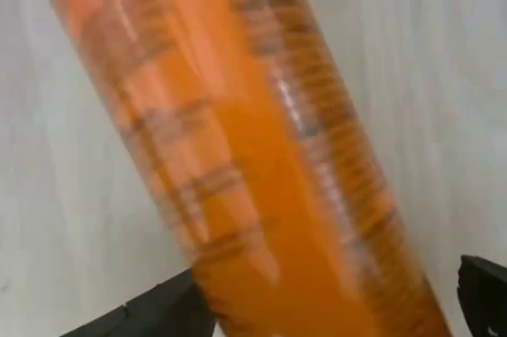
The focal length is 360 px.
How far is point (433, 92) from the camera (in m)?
0.108
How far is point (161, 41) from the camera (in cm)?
6.2
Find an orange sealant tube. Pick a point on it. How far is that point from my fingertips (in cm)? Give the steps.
Where the fingertips would meet: pixel (335, 267), depth ≈ 11.0 cm
Orange sealant tube: pixel (218, 84), depth ≈ 6.3 cm
Forward = object depth - fingertip depth = 6.3 - 11.0 = -4.7 cm
Right of the fingertips ≈ -2.5 cm
Down from the fingertips ≈ -4.0 cm
Distance = √(forward² + right² + down²) = √((-4.7)² + (-2.5)² + (-4.0)²) = 6.7 cm
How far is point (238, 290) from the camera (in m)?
0.070
